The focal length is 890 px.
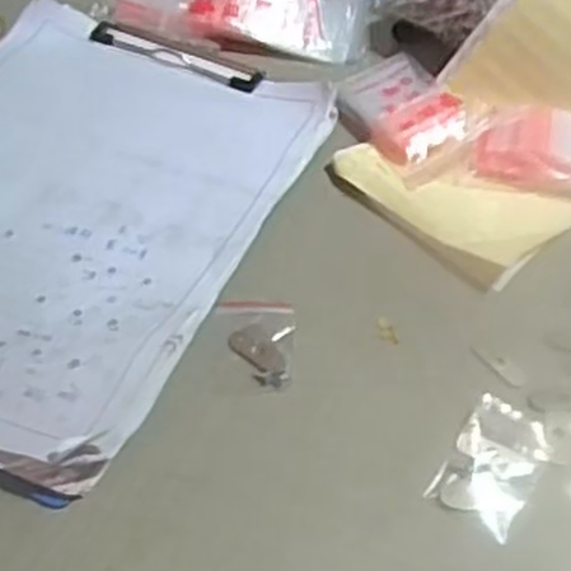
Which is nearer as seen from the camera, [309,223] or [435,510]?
[435,510]

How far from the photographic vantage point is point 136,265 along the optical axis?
443 mm

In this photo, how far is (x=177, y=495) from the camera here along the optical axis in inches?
14.81

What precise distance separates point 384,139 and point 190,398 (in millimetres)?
203

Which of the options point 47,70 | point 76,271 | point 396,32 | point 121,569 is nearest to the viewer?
point 121,569

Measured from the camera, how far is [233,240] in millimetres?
462

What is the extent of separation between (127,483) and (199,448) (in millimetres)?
35

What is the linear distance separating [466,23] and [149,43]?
0.197 meters

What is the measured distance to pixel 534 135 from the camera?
52.4 centimetres

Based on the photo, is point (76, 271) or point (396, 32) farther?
point (396, 32)

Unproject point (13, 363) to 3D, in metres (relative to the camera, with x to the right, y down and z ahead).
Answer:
(-0.121, 0.034, 0.390)

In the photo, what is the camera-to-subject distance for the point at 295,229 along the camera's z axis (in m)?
0.485

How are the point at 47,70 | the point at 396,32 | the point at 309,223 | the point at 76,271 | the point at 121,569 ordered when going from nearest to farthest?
the point at 121,569, the point at 76,271, the point at 309,223, the point at 47,70, the point at 396,32

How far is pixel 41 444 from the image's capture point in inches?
14.22

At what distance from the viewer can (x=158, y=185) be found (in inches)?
19.08

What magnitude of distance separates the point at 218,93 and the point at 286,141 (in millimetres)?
59

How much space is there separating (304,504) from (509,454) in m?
0.095

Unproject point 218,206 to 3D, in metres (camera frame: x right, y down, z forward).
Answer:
(-0.036, -0.041, 0.475)

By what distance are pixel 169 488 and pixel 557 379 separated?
195mm

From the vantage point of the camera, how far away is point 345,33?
590 mm

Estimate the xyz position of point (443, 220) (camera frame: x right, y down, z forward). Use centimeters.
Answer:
(8.5, -3.5, 49.2)

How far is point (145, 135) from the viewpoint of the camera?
0.509 metres

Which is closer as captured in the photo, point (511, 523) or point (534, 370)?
point (511, 523)
